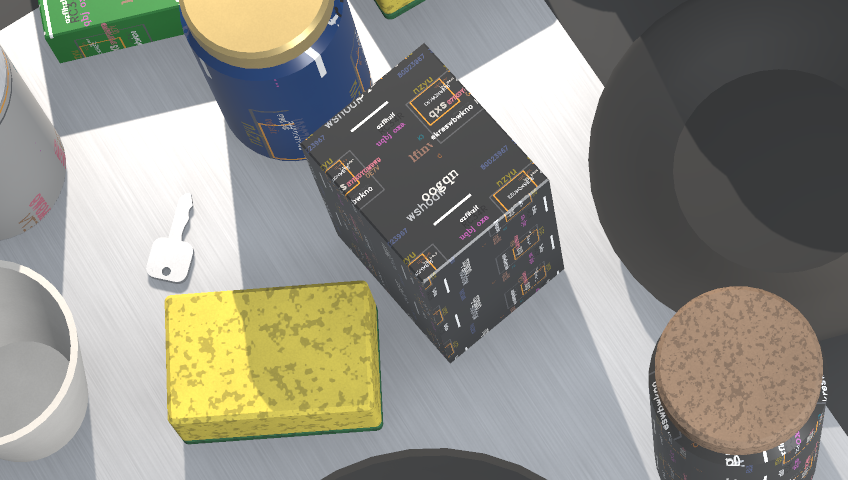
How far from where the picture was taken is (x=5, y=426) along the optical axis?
4.057ft

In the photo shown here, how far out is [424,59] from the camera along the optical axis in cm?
114.1

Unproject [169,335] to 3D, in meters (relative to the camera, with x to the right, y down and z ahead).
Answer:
(-0.106, 0.040, 1.205)

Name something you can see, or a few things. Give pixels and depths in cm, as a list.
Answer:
- key [173,248]: 125.4 cm
- sponge [273,362]: 119.7 cm

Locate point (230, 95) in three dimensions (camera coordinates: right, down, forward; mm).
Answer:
(-80, -60, 1191)

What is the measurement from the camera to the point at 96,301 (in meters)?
1.254

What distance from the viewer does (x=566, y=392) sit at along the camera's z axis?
4.008 ft

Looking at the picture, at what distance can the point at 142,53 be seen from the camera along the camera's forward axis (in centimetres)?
128.6

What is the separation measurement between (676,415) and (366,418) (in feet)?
0.587

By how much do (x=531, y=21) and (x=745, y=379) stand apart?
0.862ft

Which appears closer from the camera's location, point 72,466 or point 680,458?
point 680,458

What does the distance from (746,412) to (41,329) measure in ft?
1.078

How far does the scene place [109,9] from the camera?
49.57 inches

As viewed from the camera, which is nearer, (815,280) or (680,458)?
(680,458)

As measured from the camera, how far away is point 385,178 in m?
1.128

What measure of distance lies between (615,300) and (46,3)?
0.921 ft

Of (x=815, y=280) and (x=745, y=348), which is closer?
(x=745, y=348)

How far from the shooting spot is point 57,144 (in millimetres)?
1254
